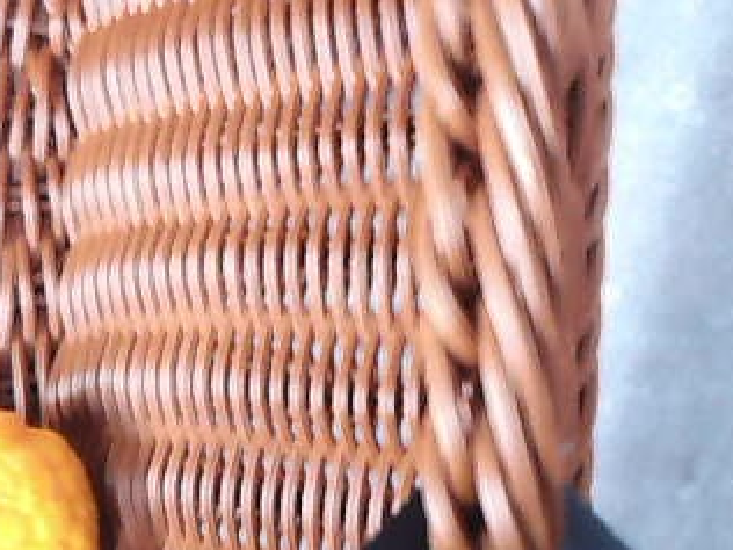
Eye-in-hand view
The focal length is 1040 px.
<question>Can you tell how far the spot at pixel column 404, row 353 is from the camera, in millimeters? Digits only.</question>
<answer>177</answer>
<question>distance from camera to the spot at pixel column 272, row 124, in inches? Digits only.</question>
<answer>8.0</answer>
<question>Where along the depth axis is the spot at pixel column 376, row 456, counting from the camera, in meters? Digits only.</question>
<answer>0.175</answer>
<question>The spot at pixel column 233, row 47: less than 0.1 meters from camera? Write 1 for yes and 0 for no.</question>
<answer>0</answer>
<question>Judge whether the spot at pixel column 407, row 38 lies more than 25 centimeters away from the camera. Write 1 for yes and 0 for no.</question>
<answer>0</answer>
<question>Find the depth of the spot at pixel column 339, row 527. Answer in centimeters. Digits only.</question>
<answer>17.7</answer>
